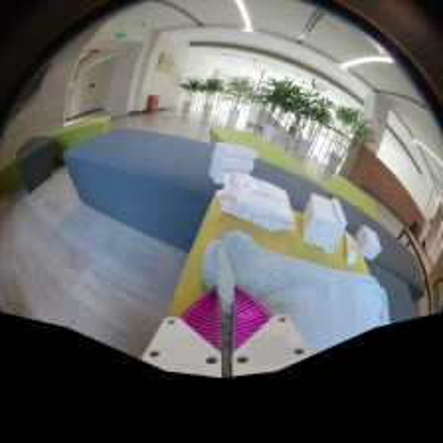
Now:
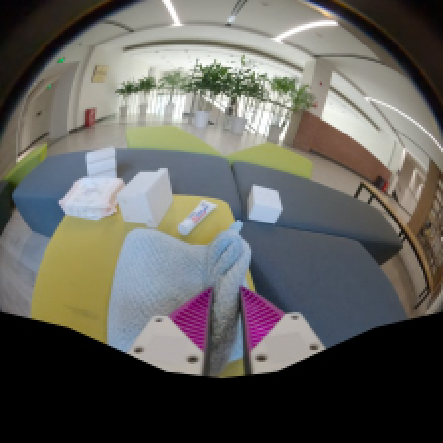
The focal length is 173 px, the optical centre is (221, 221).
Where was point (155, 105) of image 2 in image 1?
[219, 109]
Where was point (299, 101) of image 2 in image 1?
[360, 135]
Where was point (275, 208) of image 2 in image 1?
[377, 248]
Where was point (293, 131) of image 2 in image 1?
[350, 164]
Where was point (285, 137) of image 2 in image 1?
[342, 168]
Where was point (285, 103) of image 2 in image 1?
[347, 134]
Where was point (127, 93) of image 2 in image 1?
[192, 90]
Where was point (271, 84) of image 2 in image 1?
[337, 112]
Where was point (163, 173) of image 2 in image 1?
[339, 203]
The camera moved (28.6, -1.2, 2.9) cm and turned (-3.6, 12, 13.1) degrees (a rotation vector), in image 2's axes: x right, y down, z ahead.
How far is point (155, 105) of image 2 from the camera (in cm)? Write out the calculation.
In image 1: (219, 109)
Lens distortion: too large to triangulate
Depth by eye ≈ 479.9 cm
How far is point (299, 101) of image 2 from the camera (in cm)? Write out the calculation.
In image 1: (360, 135)
Lens distortion: too large to triangulate
Depth by eye ≈ 312.5 cm
